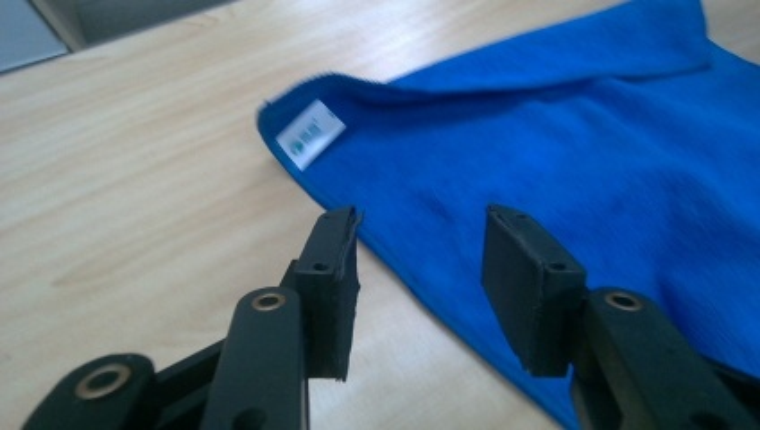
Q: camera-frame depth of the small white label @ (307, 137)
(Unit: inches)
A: 8.4 in
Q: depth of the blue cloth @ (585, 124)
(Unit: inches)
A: 8.9 in
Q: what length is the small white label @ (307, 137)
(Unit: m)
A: 0.034 m
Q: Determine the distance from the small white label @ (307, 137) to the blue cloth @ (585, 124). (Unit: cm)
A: 16.0 cm
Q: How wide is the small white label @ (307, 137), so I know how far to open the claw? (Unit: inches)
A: 0.9 in
